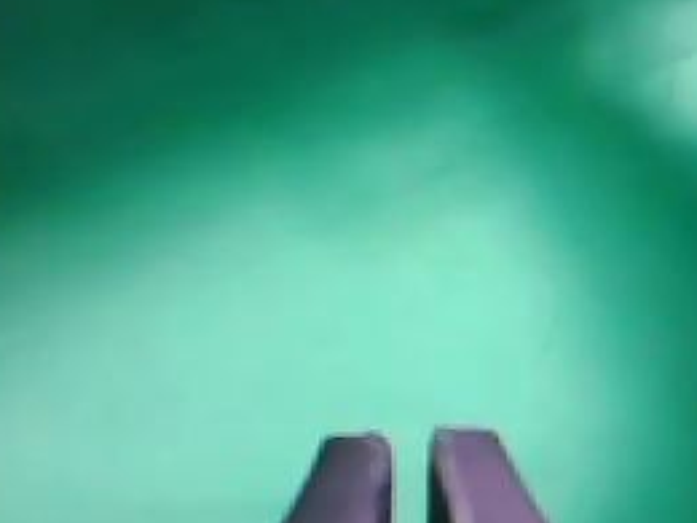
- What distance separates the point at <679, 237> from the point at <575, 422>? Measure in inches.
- about 4 inches
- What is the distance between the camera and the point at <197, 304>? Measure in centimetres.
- about 49 centimetres
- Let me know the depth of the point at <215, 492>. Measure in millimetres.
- about 450 millimetres
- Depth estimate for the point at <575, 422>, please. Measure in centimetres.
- about 46 centimetres
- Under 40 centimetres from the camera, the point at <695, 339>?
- nope
